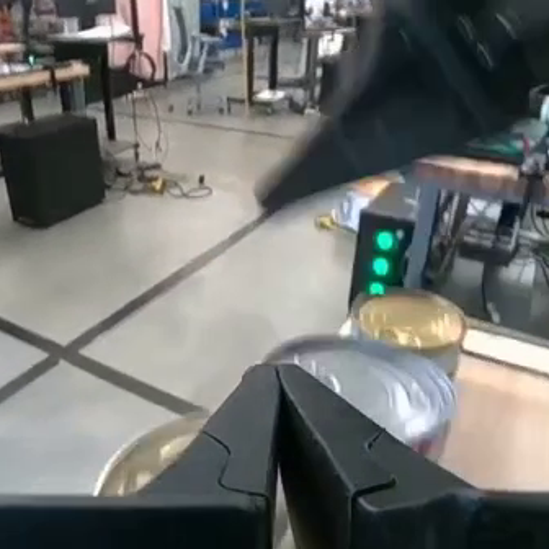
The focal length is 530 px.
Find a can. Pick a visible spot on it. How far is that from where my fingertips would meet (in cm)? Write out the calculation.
Where the fingertips would meet: pixel (281, 391), depth ≈ 11.0 cm
Can: pixel (409, 319), depth ≈ 39.5 cm
Ahead = object depth - fingertip depth = 39.5 - 11.0 = 28.5 cm
Right of the fingertips ≈ 12.2 cm
Down from the fingertips ≈ -0.4 cm
Total distance = √(ahead² + right² + down²) = √(28.5² + 12.2² + (-0.4)²) = 31.0 cm
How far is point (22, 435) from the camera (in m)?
1.725
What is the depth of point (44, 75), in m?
3.186
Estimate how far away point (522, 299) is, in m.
2.290
